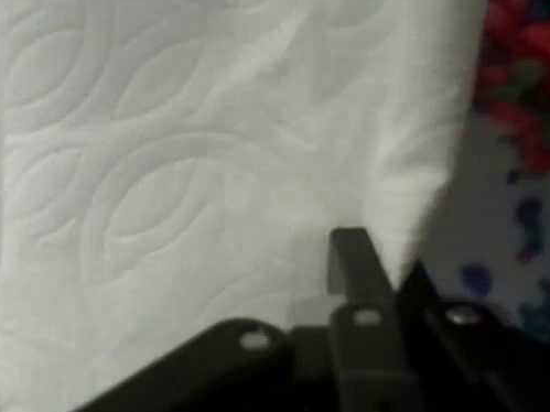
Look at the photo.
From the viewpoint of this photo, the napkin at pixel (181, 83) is six inches away.
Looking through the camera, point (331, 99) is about six inches away.
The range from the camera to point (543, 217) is seven inches.
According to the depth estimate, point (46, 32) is six inches from the camera.
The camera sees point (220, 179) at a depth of six inches.
